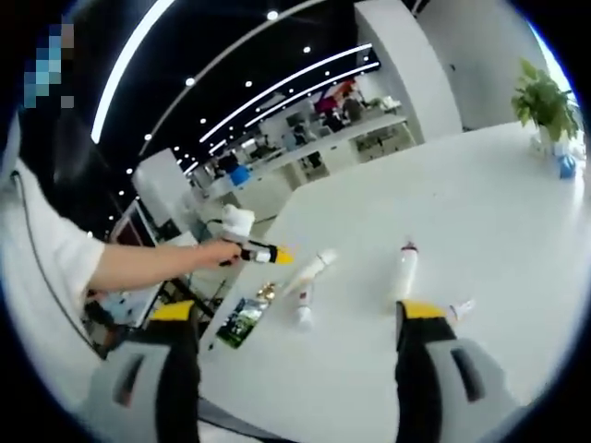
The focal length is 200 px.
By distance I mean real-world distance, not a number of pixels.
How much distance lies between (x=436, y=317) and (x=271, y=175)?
2.820 metres

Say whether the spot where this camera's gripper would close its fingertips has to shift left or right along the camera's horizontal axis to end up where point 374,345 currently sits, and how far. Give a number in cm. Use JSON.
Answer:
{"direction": "right", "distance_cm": 11.7}

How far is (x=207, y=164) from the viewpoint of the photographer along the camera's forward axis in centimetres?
511.2

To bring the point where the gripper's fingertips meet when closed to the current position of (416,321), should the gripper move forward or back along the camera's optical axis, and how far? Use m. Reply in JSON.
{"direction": "back", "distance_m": 0.052}

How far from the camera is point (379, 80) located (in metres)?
4.194

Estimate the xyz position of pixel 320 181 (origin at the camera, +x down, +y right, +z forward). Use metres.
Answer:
(-0.229, 0.145, 1.140)

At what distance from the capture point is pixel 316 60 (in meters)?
3.511

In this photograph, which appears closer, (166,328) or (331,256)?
(166,328)

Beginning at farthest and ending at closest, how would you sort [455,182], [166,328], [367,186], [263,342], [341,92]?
[341,92] > [367,186] > [455,182] > [263,342] > [166,328]

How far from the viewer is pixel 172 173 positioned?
4020mm

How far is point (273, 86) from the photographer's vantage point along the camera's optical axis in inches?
159.04

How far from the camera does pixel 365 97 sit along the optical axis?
4.519 meters

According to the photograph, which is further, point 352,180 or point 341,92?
point 341,92

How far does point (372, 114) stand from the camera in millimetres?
3384

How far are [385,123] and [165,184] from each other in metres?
4.634

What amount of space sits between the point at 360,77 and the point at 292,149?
10.273 feet

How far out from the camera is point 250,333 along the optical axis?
1.303 feet

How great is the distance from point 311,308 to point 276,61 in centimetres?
446.7

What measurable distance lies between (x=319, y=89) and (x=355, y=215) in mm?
5519

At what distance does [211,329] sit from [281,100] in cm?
587.0

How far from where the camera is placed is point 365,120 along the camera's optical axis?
3518 mm

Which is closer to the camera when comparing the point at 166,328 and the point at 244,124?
the point at 166,328

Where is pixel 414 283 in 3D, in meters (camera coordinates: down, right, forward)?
(0.125, 0.228, 0.310)

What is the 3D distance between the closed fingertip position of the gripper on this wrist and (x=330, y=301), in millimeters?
292

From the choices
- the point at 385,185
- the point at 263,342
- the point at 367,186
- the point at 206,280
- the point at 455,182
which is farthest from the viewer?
the point at 206,280

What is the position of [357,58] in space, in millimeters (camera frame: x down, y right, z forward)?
(-4500, 1708, 3798)

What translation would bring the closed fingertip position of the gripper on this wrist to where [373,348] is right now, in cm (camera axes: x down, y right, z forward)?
(15.7, 11.5, 12.0)
